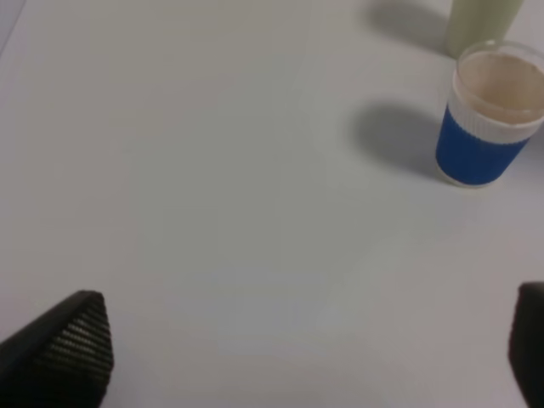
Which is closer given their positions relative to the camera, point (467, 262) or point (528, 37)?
point (467, 262)

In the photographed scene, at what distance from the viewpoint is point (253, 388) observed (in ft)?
1.079

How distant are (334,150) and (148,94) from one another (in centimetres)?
17.8

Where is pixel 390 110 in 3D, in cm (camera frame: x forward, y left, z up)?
(46.0, -10.1, 8.6)

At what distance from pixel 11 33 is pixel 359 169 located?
14.69 inches

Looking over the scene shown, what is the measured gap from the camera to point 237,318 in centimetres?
35.4

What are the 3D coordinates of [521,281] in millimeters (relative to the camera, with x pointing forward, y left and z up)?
(369, -173, -53)

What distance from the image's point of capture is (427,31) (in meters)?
0.518

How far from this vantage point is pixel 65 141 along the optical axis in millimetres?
441

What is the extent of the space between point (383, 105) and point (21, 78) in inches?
13.16

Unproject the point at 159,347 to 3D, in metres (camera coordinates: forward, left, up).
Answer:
(0.344, 0.078, -0.093)

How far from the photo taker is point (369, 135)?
1.456 ft

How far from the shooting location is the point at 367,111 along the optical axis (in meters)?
0.459

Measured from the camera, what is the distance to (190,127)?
0.450m

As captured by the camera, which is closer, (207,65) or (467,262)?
(467,262)

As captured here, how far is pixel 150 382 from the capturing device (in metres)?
0.332

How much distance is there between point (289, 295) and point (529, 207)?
20.0cm

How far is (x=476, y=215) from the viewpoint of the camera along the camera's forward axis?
15.70 inches

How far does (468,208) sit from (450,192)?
0.062 feet

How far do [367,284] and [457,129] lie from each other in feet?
0.415
